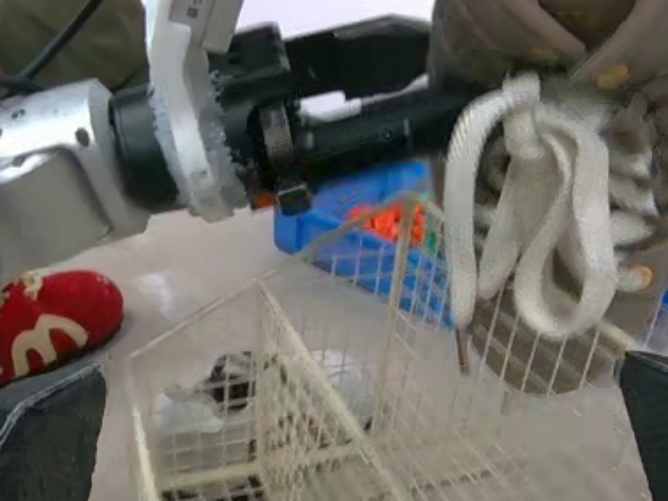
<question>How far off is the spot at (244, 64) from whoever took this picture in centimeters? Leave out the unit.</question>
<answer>23.6</answer>
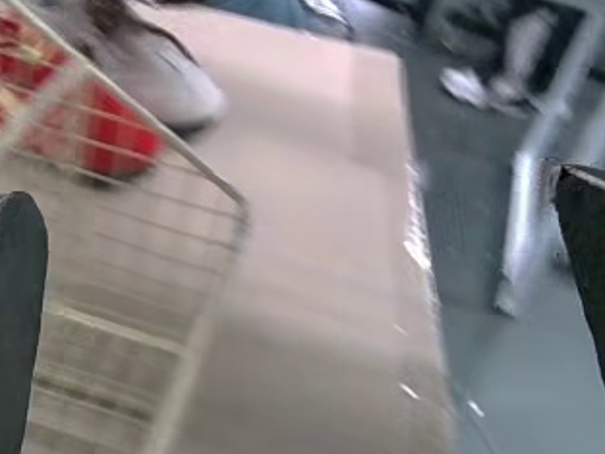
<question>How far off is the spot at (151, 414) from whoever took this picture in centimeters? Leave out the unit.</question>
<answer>30.3</answer>
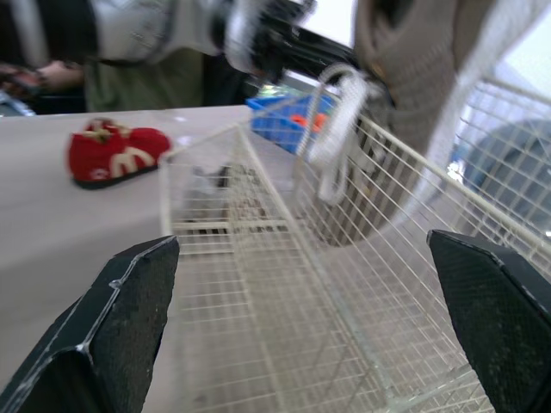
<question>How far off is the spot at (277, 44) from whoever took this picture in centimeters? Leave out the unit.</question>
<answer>23.3</answer>
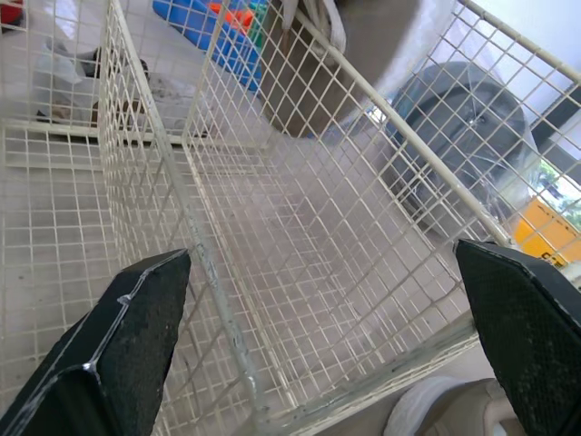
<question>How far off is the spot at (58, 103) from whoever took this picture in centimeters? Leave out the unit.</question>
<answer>32.0</answer>
